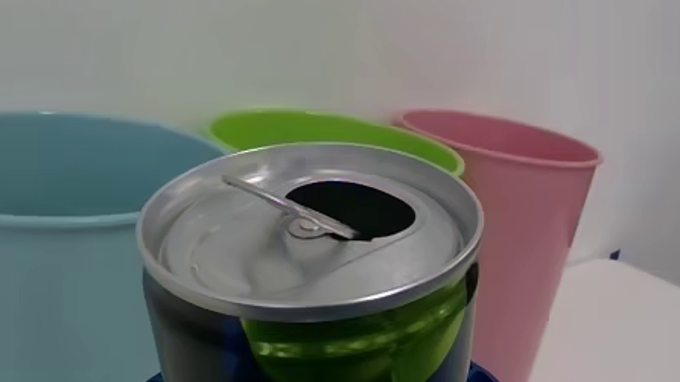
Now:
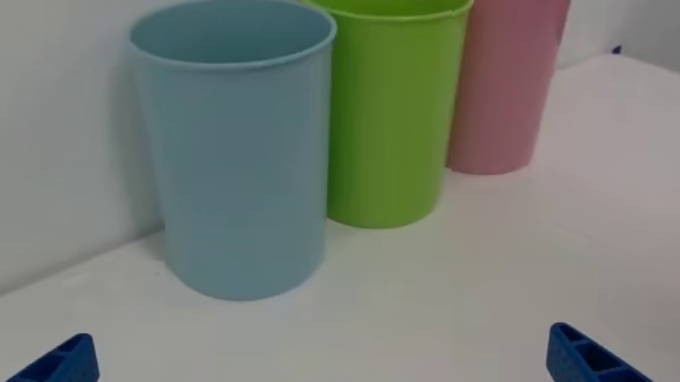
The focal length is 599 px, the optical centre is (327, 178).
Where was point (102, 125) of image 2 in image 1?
out of view
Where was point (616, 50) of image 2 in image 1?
[615, 256]
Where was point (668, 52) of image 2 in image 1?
[670, 264]
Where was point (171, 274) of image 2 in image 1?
out of view
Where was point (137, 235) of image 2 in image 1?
out of view
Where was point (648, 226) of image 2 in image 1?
out of view
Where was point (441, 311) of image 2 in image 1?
out of view
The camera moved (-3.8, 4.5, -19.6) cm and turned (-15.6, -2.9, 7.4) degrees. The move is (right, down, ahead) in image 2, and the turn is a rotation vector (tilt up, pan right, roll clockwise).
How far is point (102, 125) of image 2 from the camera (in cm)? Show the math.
In image 1: out of view, so can't triangulate
Depth by eye ≈ 53.3 cm
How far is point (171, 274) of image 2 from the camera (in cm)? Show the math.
In image 1: out of view, so can't triangulate
Depth by eye ≈ 55.9 cm
